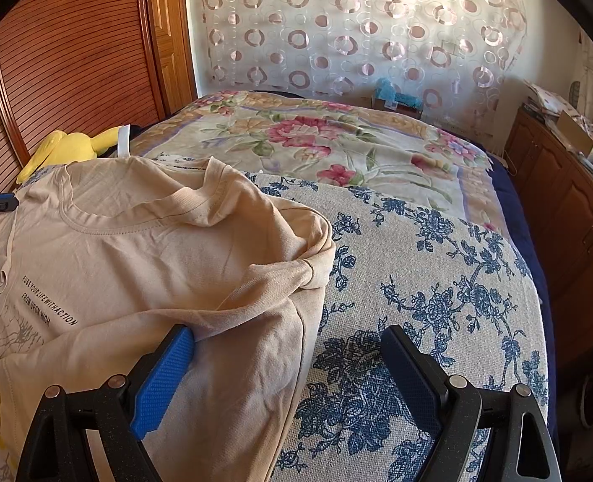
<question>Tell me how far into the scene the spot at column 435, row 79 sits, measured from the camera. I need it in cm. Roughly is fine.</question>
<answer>126 centimetres, roughly.</answer>
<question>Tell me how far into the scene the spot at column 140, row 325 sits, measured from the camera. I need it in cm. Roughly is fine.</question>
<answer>11 centimetres, roughly.</answer>
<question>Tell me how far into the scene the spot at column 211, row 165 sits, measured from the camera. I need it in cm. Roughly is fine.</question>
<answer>19 centimetres, roughly.</answer>
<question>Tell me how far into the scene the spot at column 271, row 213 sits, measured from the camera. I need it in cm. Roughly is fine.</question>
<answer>14 centimetres, roughly.</answer>
